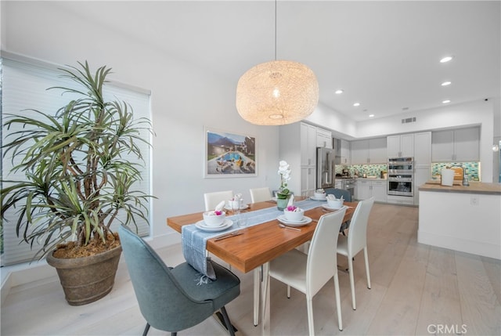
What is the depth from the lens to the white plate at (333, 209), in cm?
196.4
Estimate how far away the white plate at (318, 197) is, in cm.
246.4
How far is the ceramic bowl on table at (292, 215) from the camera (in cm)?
149.6
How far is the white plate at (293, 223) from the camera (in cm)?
149.5
